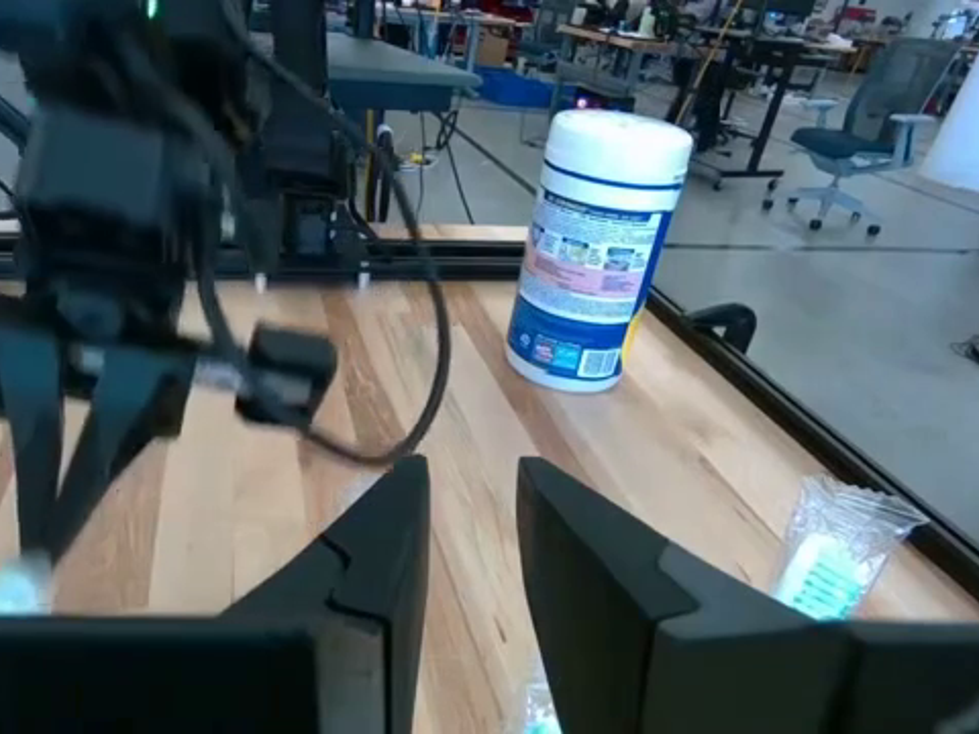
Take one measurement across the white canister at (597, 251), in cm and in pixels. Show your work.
True size ≈ 9.9 cm
Endpoints: (529, 238), (655, 263)
Size in pixels = sqrt((655 - 529)^2 + (263 - 238)^2) = 128 px
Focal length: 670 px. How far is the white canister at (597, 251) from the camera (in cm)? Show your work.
Depth = focal length * true size / size in pixels = 670 * 9.9 / 128 = 51.8 cm
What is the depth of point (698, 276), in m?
3.324
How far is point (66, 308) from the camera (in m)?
0.240
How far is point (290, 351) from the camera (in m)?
0.259
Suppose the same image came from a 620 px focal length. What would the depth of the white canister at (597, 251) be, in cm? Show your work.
Depth = focal length * true size / size in pixels = 620 * 9.9 / 128 = 48.0 cm
